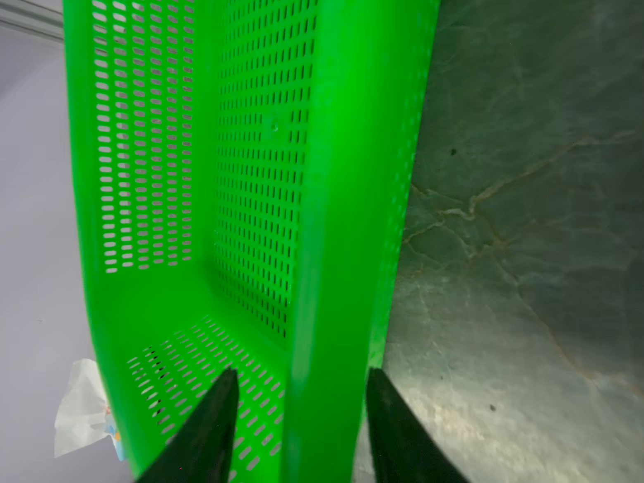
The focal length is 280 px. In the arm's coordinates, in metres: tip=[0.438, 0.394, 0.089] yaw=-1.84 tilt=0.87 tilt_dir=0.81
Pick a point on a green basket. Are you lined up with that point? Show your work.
Green basket: at (246, 97)
Going straight down, the gripper lands at: (398, 319)
Error right in the picture ≈ -0.125 m
Error up in the picture ≈ 0.129 m
Picture right, in the arm's axes = (cos(yaw), sin(yaw)) = (cos(-1.84), sin(-1.84)) = (-0.266, -0.964)
Picture up, in the arm's axes = (-sin(yaw), cos(yaw)) = (0.964, -0.266)
Move = error right × picture right + error up × picture up = -0.125 × (-0.266, -0.964) + 0.129 × (0.964, -0.266) = (0.158, 0.086) m
New position = tip + move = (0.438, 0.394) + (0.158, 0.086) = (0.596, 0.480) m
Length of the move = √(0.158² + 0.086²) = 0.180 m
Lined up (within 0.02 m)? 0.180 ≥ 0.02, so no
